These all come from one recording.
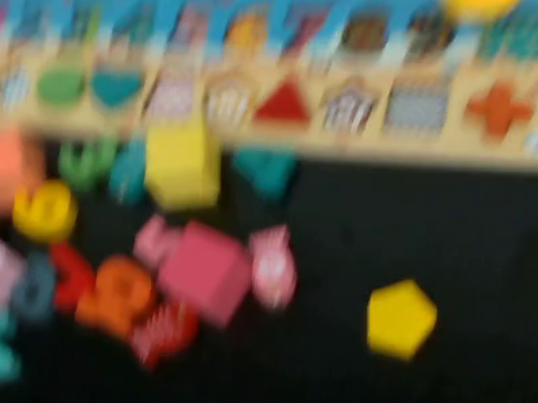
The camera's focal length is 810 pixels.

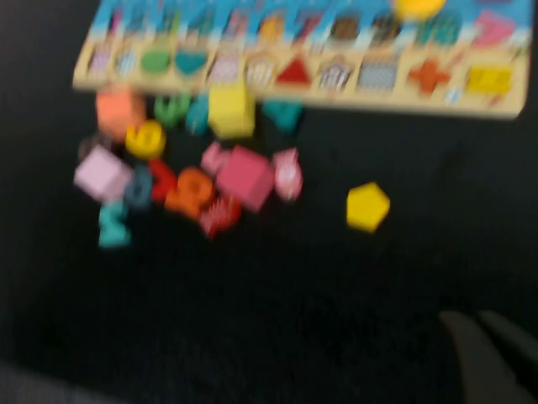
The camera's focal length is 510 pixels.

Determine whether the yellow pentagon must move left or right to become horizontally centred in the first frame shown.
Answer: Left
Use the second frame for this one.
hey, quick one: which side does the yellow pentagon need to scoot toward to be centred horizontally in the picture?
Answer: Left
